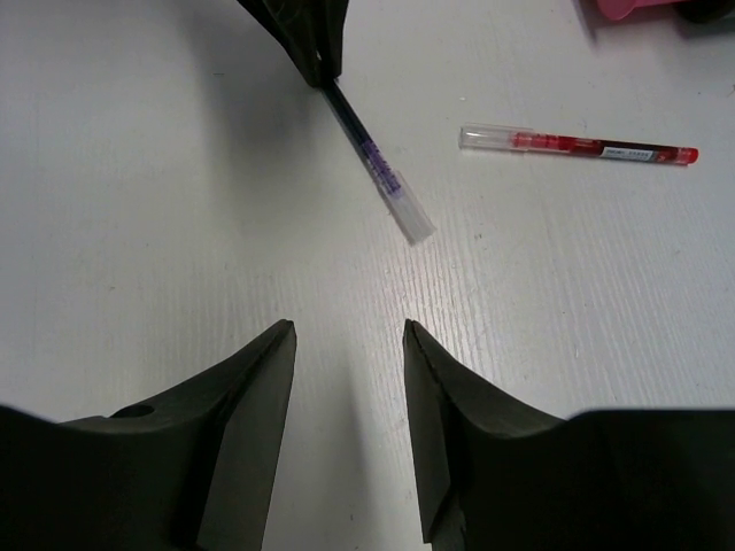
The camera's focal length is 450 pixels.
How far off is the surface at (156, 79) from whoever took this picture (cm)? 27.7 cm
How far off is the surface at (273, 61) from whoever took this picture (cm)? 28.2 cm
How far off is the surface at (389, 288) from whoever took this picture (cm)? 25.0 cm
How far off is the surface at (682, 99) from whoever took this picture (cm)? 28.5 cm
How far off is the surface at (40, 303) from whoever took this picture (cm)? 24.2 cm
